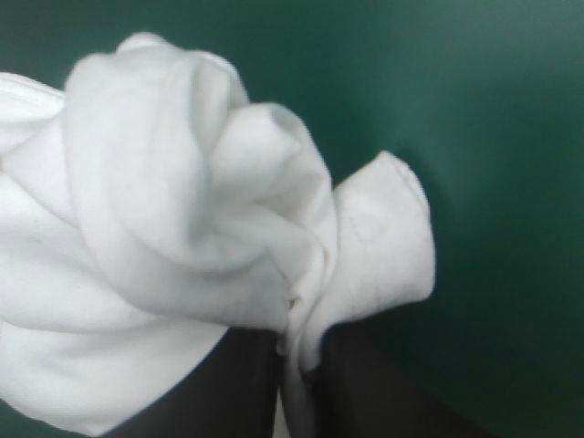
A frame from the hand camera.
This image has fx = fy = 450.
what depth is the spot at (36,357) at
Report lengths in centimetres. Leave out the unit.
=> 11.0
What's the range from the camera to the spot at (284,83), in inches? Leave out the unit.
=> 4.6
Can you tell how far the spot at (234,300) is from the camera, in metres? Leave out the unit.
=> 0.091
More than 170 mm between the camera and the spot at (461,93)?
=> no
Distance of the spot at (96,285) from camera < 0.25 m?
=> yes
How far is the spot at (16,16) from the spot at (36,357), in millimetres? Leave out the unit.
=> 115
